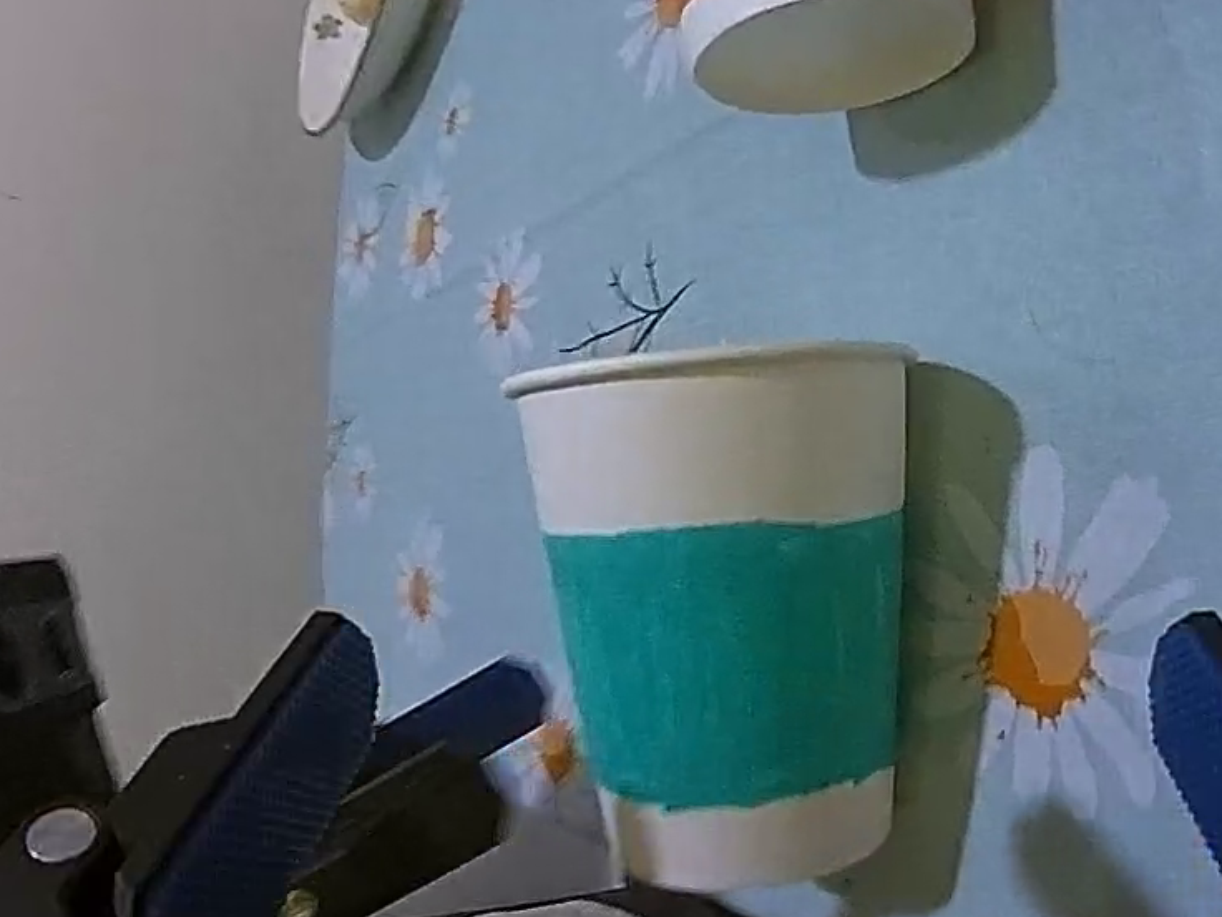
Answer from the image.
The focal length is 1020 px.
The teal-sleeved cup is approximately 2 inches in width.
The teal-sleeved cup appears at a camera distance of 6 inches.
